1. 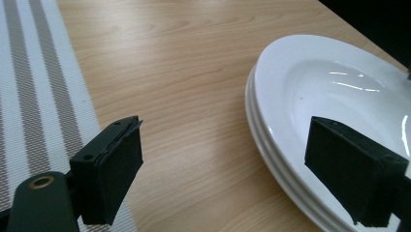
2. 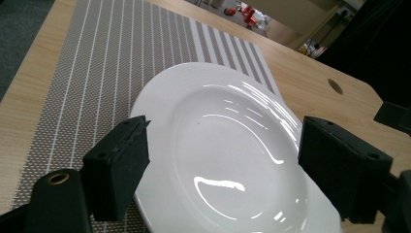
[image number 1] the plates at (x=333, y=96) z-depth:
23 cm
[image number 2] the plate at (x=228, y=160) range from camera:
21 cm
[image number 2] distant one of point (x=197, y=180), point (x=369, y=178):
point (x=197, y=180)
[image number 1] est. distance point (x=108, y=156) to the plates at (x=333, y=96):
24 cm
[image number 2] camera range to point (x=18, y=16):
93 cm
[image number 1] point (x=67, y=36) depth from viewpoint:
22 cm
